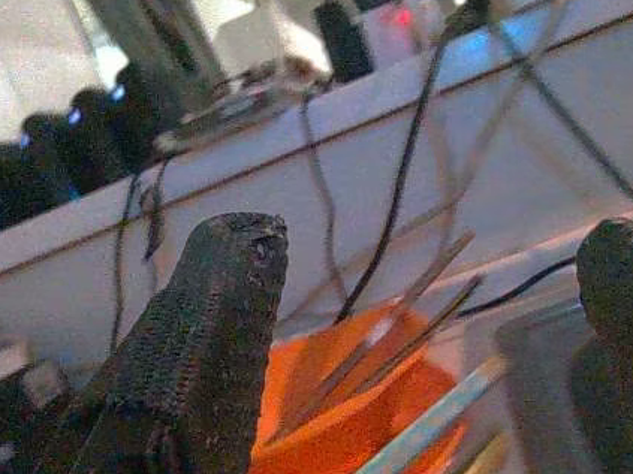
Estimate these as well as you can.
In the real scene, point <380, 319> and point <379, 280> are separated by 11.4 centimetres, point to point.
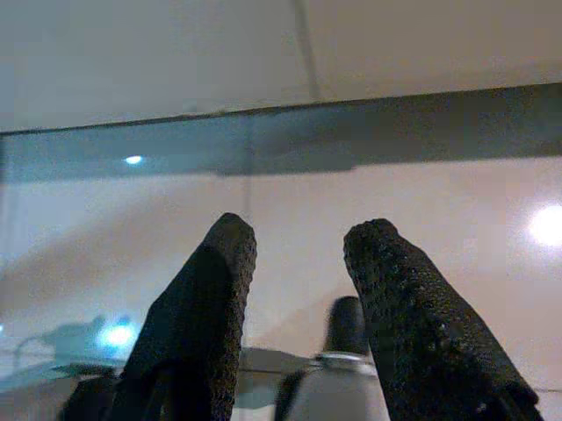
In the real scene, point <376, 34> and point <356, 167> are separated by 29.1 centimetres, point to point.
